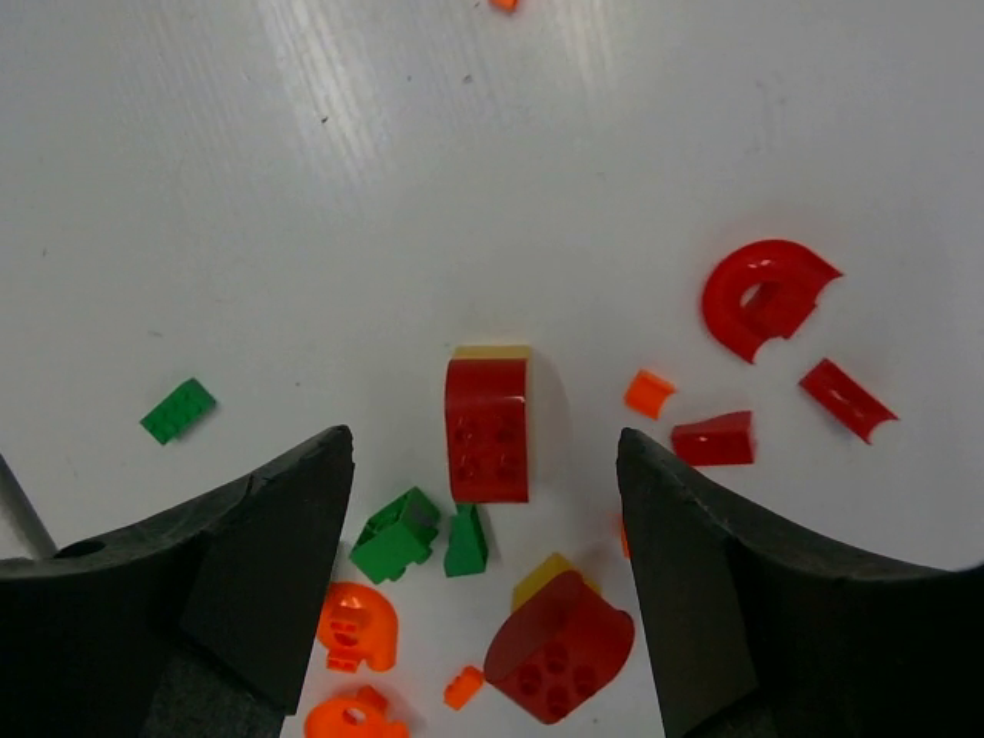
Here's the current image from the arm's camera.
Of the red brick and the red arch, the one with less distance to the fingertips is the red brick.
